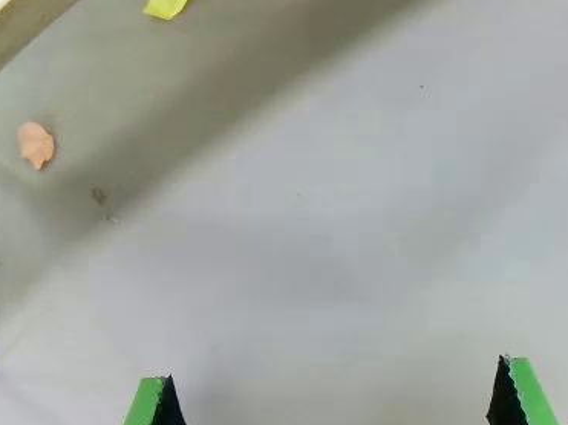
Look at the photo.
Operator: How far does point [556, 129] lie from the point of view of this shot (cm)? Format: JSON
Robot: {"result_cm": 22.4}
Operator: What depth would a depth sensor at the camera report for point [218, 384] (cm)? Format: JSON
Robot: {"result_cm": 24.1}
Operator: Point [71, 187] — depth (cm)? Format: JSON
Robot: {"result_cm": 26.7}
